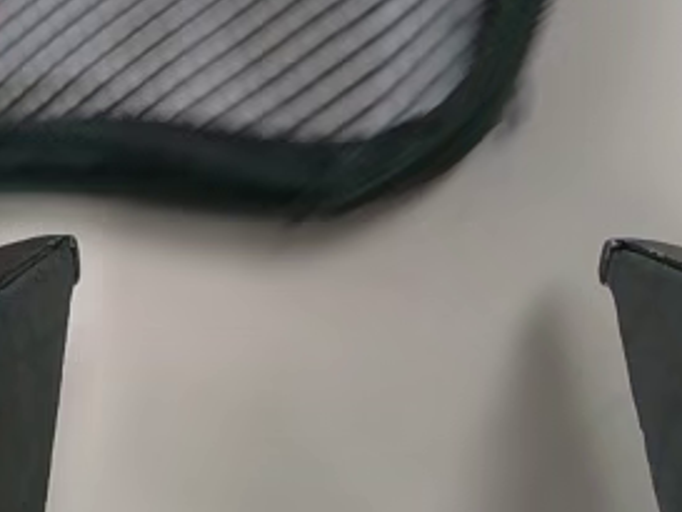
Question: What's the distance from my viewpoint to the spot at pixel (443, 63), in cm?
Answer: approximately 11.8 cm

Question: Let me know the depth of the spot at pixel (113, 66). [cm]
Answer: approximately 13.4 cm

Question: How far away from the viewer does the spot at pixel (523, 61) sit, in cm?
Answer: approximately 11.5 cm

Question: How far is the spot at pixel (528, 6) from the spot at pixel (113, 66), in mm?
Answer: approximately 56 mm

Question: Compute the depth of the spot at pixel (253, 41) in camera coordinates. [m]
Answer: approximately 0.127 m

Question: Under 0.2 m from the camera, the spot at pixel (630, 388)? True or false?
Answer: true

